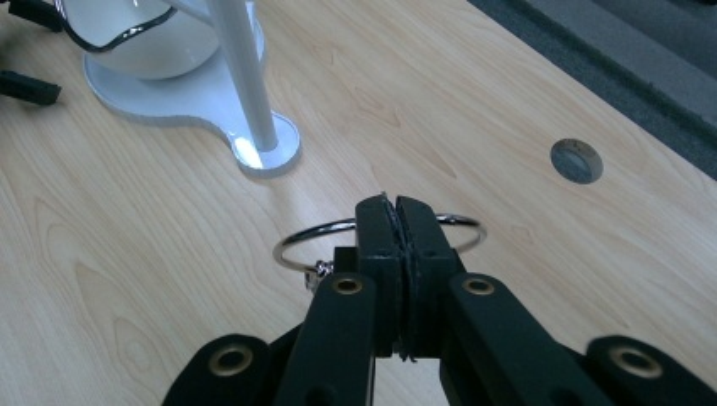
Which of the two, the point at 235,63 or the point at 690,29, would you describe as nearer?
the point at 235,63

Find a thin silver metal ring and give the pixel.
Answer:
[318,230]

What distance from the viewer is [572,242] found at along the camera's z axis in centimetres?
30.8

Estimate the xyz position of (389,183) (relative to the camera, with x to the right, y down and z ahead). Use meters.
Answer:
(0.028, -0.017, 0.320)

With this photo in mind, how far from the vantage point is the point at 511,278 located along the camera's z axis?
292 mm

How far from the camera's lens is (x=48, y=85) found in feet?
1.039

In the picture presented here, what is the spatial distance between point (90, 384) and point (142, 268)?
0.267 feet

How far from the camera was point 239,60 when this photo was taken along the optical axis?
0.721 feet

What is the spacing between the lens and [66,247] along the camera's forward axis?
28.1 cm

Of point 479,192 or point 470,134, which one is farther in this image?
point 470,134

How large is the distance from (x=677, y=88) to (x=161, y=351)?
5.354ft

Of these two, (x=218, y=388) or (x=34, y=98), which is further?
(x=34, y=98)

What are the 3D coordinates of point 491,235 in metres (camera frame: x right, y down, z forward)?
(0.111, 0.028, 0.306)

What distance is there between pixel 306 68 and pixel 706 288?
0.400 metres

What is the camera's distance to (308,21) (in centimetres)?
39.8

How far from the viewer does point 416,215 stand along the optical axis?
0.097 meters

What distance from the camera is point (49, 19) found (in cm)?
35.9

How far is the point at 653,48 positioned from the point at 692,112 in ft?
0.935
